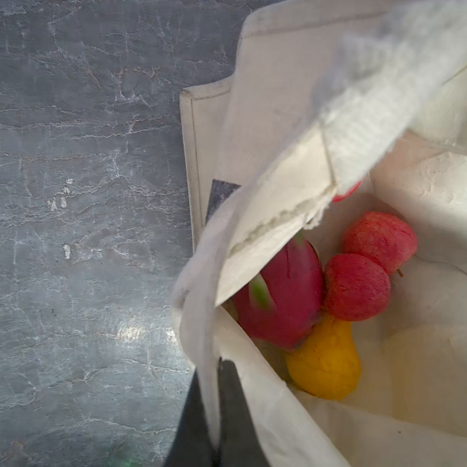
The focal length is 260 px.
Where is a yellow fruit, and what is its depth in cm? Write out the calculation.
Pixel: (323, 365)
Endpoints: (302, 389), (351, 339)
Apparent size = √((351 − 302)² + (389 − 339)²) = 70 px
Actual size ≈ 6.5 cm
Depth = focal length × actual size / apparent size = 260 × 6.5 / 70 = 24.1 cm
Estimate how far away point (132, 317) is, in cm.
28.8
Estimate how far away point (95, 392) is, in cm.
29.0
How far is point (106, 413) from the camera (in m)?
0.293
